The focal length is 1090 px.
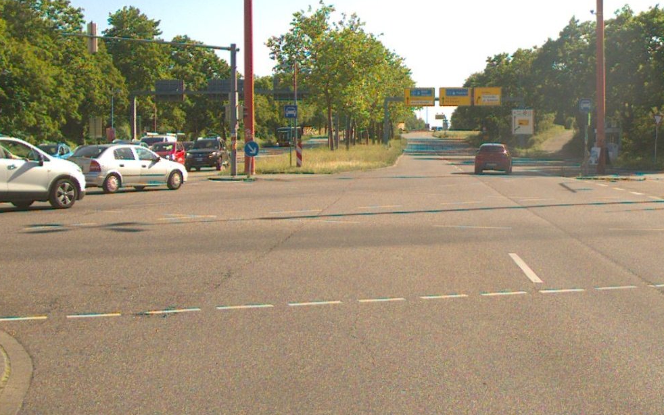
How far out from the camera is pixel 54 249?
52.6ft

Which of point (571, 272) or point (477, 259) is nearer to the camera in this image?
point (571, 272)

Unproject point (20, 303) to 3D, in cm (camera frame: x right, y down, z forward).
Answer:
(-303, 88, 1100)

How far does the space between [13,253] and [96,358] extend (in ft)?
25.3

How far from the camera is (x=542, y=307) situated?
10441 millimetres

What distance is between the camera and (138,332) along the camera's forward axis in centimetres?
930

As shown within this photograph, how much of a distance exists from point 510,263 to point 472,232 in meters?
4.80

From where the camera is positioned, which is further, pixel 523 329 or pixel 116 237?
pixel 116 237

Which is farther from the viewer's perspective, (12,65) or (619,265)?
(12,65)

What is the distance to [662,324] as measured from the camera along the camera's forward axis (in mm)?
9474

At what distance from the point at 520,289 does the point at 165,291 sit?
382cm

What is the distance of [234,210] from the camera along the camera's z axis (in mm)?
24539

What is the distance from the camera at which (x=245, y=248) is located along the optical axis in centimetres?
1604

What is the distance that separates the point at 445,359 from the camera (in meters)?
7.99

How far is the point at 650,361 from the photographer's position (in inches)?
309

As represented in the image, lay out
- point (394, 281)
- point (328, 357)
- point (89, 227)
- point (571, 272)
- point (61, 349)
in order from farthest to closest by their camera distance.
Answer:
1. point (89, 227)
2. point (571, 272)
3. point (394, 281)
4. point (61, 349)
5. point (328, 357)

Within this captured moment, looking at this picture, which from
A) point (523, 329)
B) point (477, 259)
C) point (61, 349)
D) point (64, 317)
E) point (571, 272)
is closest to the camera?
point (61, 349)

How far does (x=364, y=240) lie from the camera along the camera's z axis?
1705 centimetres

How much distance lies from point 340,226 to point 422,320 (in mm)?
9959

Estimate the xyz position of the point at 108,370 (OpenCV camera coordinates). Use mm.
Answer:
(-1529, 1066, 7734)

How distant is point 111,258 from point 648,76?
2562 inches

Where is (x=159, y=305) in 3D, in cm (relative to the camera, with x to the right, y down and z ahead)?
(-166, 90, 1083)

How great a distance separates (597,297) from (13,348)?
18.7 ft
